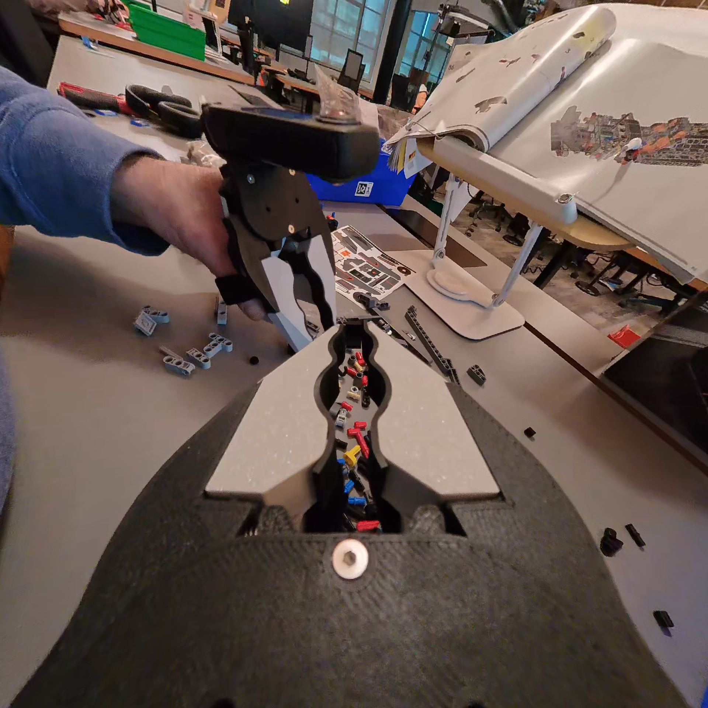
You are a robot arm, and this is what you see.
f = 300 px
Question: Measure the straight-line distance from point (538,302) to point (698,131).
1: 11.7 inches
2: 23.6 inches
Answer: 1

Question: how far is point (417,304) from point (107,181) in real life
1: 38.9 inches
2: 23.1 inches
3: 8.1 inches
4: 13.7 inches
Answer: 4

Question: Identify whichever of point (417,304) and point (107,181) lies farther from the camera.
1: point (417,304)
2: point (107,181)
Answer: 1

Question: farther from camera: point (414,309) or point (618,523)?
1: point (414,309)
2: point (618,523)
Answer: 1

Question: What depth does the camera see point (651,309) at?
1: 124.5 inches
2: 63.9 inches
Answer: 1

Question: Find the depth of point (538,302).
1: 39.5 inches
2: 72.1 inches
3: 131.4 inches
4: 21.7 inches
Answer: 4

Question: Taking depth into account, what's the distance between point (618,523) and point (414,309)?
1: 2.7 inches
2: 7.1 inches
3: 4.4 inches
4: 11.5 inches
Answer: 4

